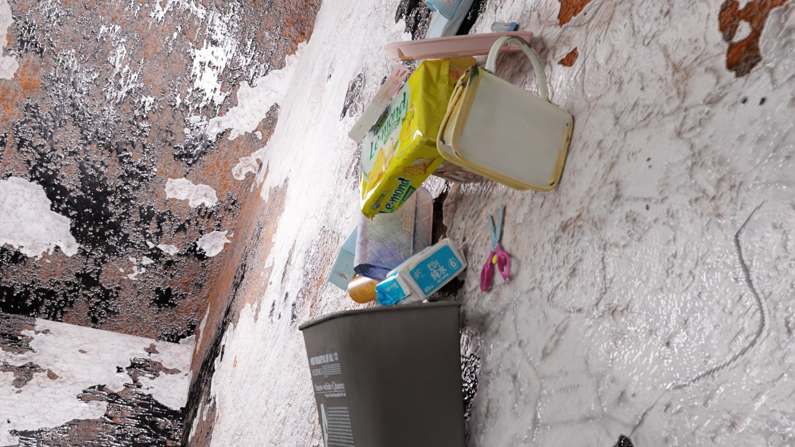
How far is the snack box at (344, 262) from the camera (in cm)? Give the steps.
Opposite edges: (357, 228), (333, 284)
Physical size ~ 12.6 cm
Size in pixels = sqrt((357 - 333)**2 + (284 - 228)**2) = 61 px
Focal length ~ 570 px
Distance = focal length * physical size / size in pixels = 570 * 12.6 / 61 = 117.7 cm
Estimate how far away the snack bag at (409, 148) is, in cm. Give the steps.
Opposite edges: (459, 74), (361, 206)
Physical size ~ 25.8 cm
Size in pixels = sqrt((459 - 361)**2 + (206 - 74)**2) = 164 px
Distance = focal length * physical size / size in pixels = 570 * 25.8 / 164 = 89.7 cm
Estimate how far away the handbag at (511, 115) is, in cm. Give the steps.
Opposite edges: (525, 41), (475, 173)
Physical size ~ 18.2 cm
Size in pixels = sqrt((525 - 475)**2 + (173 - 41)**2) = 141 px
Distance = focal length * physical size / size in pixels = 570 * 18.2 / 141 = 73.6 cm
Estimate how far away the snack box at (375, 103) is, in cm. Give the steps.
Opposite edges: (405, 67), (353, 140)
Physical size ~ 15.3 cm
Size in pixels = sqrt((405 - 353)**2 + (140 - 67)**2) = 90 px
Distance = focal length * physical size / size in pixels = 570 * 15.3 / 90 = 96.9 cm
